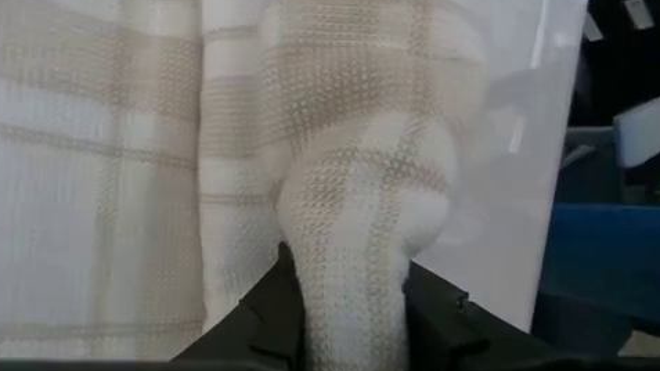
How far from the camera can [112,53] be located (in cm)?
9.8

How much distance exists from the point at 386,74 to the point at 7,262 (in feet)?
0.286

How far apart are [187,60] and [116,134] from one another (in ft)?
0.091

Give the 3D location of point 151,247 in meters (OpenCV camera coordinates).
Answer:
(-0.042, 0.015, 0.103)

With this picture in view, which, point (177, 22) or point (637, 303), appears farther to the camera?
point (637, 303)

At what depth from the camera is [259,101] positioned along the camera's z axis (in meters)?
0.110

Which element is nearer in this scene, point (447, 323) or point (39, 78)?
point (447, 323)

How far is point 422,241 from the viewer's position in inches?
3.64

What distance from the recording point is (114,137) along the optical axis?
9.8cm

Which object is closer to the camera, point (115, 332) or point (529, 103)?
point (115, 332)

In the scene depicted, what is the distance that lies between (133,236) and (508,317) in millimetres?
176

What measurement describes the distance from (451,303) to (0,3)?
102 millimetres

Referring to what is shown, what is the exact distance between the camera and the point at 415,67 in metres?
0.101

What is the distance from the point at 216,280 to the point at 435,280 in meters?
0.056

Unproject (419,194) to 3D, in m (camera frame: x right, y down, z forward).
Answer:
(0.018, 0.002, 0.092)

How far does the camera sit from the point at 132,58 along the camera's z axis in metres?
0.102

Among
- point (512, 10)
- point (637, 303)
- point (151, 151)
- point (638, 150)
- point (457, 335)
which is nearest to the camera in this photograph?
point (457, 335)

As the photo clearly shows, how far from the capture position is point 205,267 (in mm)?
112

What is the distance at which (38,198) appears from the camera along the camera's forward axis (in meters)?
0.087

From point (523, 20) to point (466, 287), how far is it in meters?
0.137

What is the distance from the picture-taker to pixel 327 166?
9.1cm

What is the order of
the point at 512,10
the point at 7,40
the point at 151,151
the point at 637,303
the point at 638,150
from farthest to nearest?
1. the point at 638,150
2. the point at 637,303
3. the point at 512,10
4. the point at 151,151
5. the point at 7,40

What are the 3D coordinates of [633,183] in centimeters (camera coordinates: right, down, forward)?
(64.1, -0.4, 99.9)
